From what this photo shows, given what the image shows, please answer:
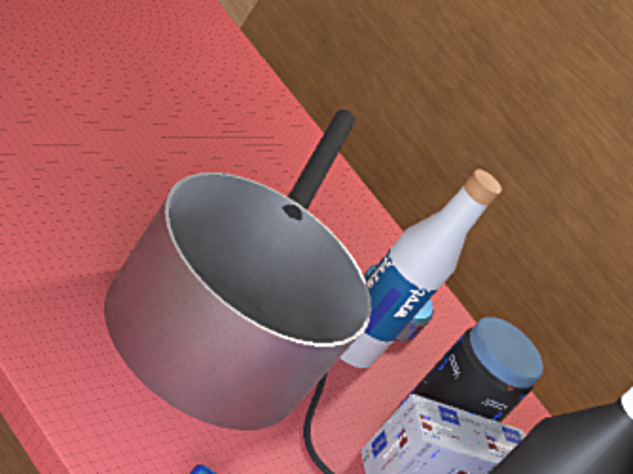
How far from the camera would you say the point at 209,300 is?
1.033m

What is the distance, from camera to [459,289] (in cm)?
181.2

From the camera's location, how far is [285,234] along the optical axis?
1213mm

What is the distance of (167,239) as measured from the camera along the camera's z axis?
41.64 inches

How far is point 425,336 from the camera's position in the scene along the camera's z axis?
138.5 cm
